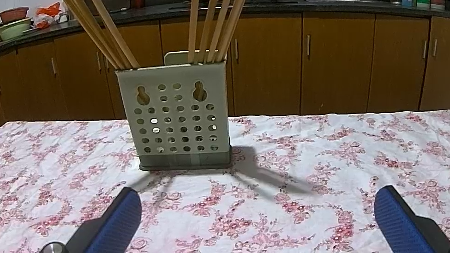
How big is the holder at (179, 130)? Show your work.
Real size ~ 15.8 cm
Edge pixels: (169, 52), (177, 169)
Apparent size = sqrt((177 - 169)**2 + (169 - 52)**2) = 117 px
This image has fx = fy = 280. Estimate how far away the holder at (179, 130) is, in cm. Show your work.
Distance from the camera = focal length * real size / apparent size = 280 * 15.8 / 117 = 37.8 cm
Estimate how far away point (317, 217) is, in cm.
28.6
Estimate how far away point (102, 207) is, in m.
0.295
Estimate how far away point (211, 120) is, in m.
0.349
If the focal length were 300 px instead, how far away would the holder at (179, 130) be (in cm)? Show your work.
Distance from the camera = focal length * real size / apparent size = 300 * 15.8 / 117 = 40.5 cm
